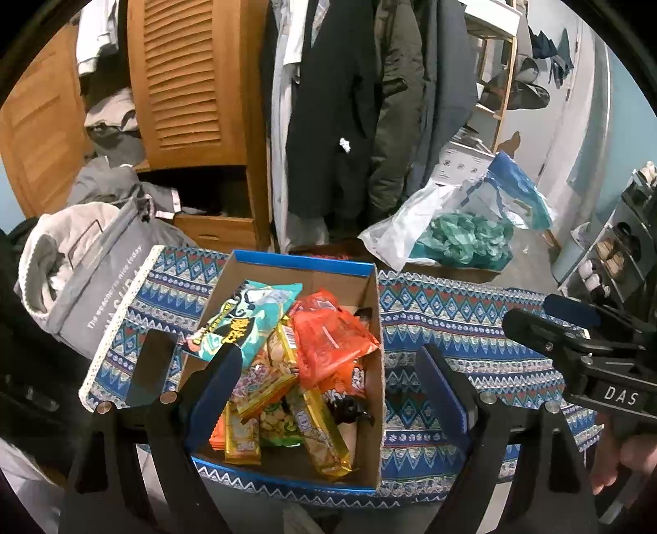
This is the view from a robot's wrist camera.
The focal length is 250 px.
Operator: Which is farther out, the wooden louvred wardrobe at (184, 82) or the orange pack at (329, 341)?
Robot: wooden louvred wardrobe
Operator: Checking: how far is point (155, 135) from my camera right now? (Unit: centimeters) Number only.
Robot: 56
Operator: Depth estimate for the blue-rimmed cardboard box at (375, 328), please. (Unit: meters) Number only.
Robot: 0.31
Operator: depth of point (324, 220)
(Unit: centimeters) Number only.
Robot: 91
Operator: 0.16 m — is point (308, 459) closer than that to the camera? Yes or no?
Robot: No.
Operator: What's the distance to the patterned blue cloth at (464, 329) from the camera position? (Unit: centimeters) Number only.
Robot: 43
